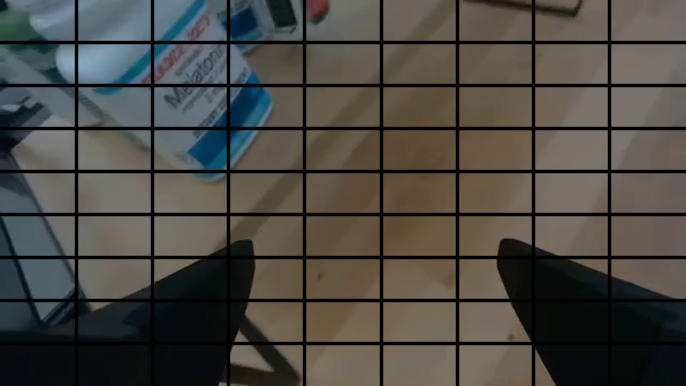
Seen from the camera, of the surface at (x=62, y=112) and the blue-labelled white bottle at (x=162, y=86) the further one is the surface at (x=62, y=112).
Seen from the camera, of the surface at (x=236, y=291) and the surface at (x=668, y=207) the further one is the surface at (x=668, y=207).
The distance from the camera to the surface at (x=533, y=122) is 28 cm.
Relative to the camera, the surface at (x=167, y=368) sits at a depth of 7 cm.
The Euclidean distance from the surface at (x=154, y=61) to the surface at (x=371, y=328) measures 20 cm.
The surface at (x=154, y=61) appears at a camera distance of 11 cm.
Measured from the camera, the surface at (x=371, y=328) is 24 cm away.
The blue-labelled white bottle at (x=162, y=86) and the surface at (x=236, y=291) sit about 7 cm from each other.
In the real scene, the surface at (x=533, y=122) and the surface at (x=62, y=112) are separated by 32 cm, point to point.
